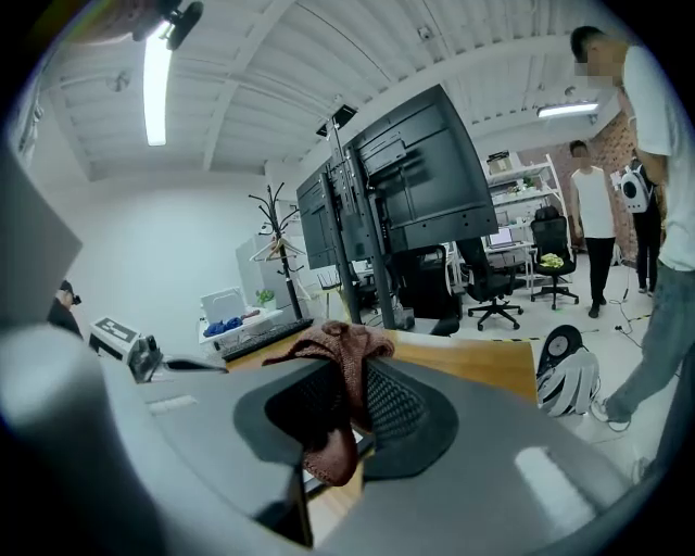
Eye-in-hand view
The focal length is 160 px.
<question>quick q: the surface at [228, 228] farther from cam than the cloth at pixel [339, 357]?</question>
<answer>yep</answer>
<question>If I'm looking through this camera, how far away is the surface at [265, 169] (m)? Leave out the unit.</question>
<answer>2.19</answer>
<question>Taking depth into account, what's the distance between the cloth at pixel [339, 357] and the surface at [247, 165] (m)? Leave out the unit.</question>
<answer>3.11</answer>
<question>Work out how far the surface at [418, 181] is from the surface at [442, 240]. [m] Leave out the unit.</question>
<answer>0.26</answer>
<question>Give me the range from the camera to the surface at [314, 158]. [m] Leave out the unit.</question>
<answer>2.30</answer>
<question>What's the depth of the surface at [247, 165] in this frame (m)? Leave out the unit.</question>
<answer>2.04</answer>
